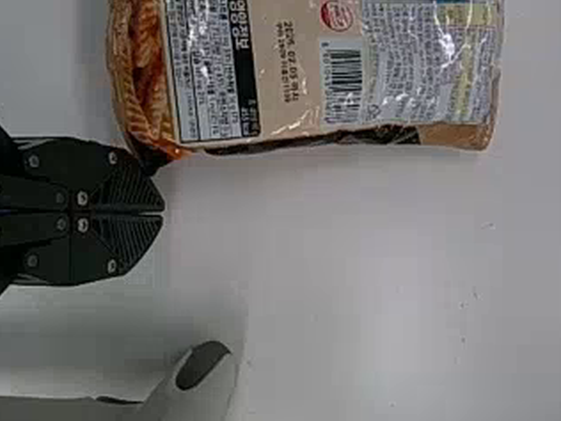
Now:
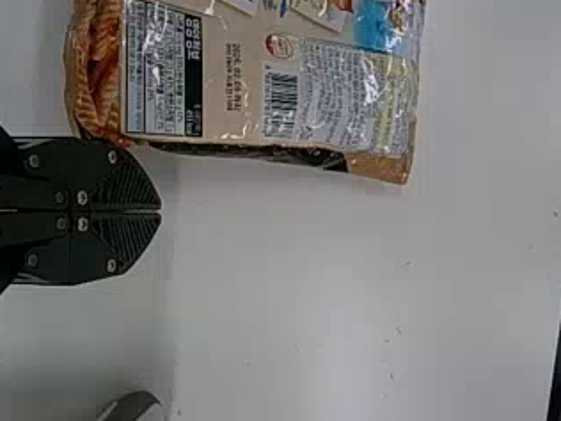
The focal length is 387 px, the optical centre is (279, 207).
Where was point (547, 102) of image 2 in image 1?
out of view
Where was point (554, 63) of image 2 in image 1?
out of view
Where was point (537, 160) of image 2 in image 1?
out of view
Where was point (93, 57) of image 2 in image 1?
moved
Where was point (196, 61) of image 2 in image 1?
moved
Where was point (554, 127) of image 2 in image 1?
out of view
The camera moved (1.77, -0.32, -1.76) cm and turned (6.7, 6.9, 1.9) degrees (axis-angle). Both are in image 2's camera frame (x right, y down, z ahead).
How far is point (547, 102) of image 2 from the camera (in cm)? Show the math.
In image 1: out of view, so can't triangulate
Estimated depth: about 35.2 cm
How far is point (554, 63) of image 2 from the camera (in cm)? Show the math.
In image 1: out of view, so can't triangulate
Estimated depth: about 35.1 cm
